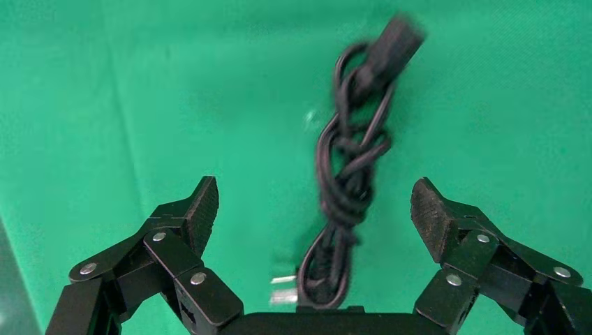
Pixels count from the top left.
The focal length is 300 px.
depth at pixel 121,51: 20.9 cm
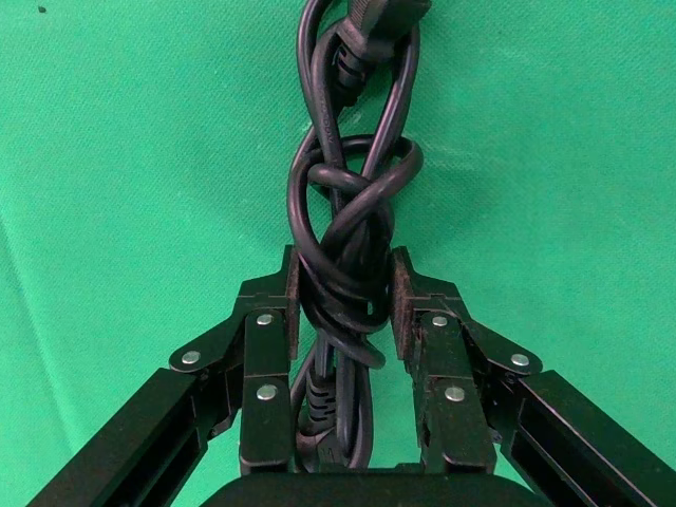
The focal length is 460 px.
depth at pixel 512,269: 17.7 cm
